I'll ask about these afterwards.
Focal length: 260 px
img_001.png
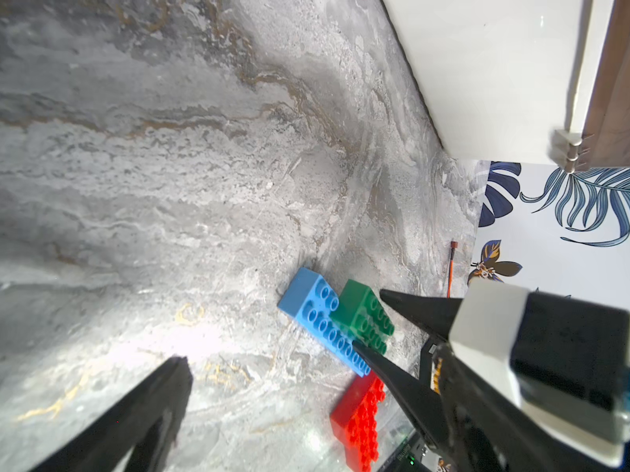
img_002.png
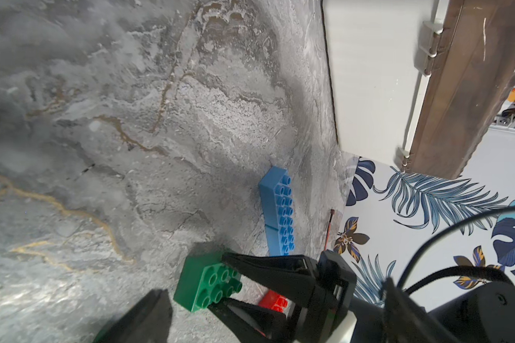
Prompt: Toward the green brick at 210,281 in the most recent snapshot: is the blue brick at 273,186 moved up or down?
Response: down

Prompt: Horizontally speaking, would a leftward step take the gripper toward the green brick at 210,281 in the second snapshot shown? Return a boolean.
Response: true

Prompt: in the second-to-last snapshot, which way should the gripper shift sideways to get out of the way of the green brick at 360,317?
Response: left

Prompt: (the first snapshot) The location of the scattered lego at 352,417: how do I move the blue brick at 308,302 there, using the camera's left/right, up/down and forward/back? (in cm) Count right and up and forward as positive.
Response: +4.0, -12.1, +7.0

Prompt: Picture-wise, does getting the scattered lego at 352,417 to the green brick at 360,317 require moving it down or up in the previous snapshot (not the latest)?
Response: up

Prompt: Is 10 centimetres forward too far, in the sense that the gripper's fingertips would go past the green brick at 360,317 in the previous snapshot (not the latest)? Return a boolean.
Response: true

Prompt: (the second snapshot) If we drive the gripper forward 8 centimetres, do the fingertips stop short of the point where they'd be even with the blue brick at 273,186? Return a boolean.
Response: true

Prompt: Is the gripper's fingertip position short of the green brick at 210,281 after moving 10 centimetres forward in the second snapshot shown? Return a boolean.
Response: false

